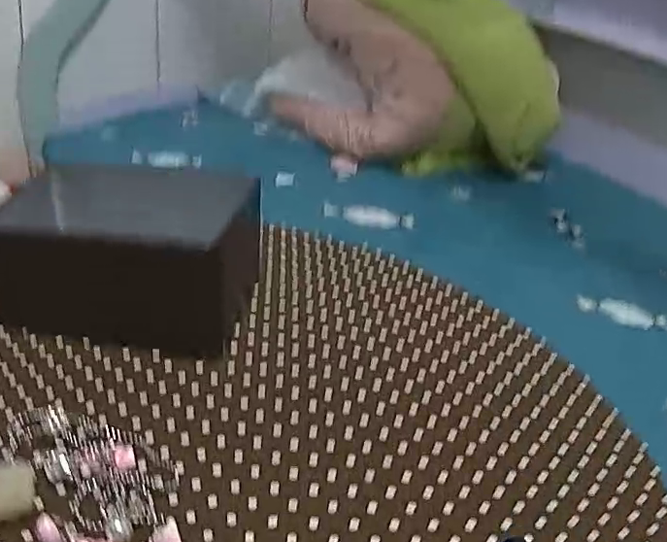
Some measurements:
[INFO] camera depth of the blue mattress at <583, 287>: 1.00 m
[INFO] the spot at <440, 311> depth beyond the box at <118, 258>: 0.09 m
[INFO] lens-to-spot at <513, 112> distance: 1.32 m
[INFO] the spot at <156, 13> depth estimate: 1.55 m
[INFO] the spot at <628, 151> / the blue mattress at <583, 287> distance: 0.72 m
